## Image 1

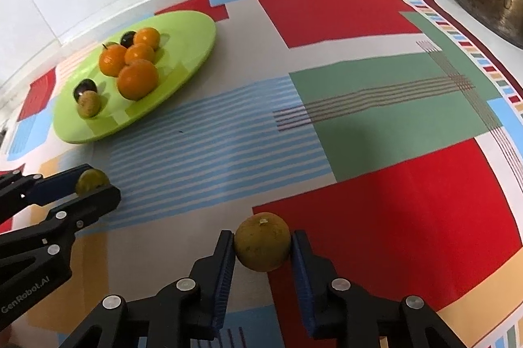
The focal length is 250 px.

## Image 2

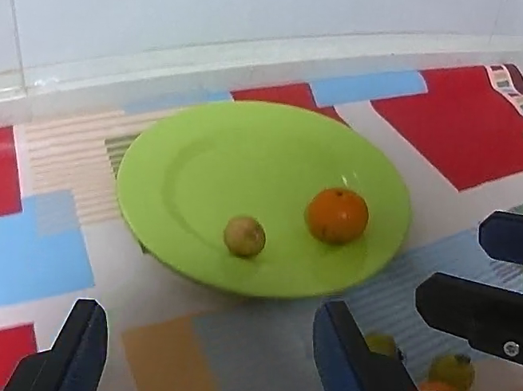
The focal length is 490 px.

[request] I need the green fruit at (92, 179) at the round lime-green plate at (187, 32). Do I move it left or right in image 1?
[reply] Right
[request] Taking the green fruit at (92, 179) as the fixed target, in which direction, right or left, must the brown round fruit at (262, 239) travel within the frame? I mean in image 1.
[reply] Left
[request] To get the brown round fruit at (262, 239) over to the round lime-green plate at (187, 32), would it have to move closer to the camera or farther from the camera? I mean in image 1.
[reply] Farther
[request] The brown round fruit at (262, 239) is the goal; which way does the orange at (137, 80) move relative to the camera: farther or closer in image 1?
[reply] Closer
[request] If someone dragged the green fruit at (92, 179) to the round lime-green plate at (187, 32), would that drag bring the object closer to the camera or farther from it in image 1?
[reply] Farther
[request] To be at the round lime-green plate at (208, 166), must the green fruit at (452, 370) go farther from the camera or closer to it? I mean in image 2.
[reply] Farther
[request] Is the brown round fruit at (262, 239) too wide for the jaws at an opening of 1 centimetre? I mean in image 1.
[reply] Yep
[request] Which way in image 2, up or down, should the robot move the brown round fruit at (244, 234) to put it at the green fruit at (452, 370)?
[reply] Down
